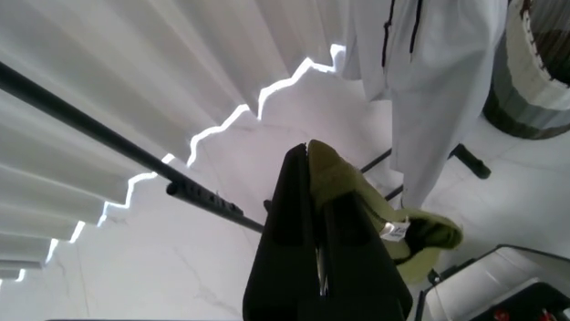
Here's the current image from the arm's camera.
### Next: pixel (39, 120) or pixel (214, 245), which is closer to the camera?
pixel (39, 120)

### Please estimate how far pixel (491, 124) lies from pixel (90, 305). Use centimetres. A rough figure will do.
183

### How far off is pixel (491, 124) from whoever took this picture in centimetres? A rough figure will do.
111

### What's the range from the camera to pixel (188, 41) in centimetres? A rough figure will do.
103

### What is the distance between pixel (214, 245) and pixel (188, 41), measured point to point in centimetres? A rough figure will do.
81

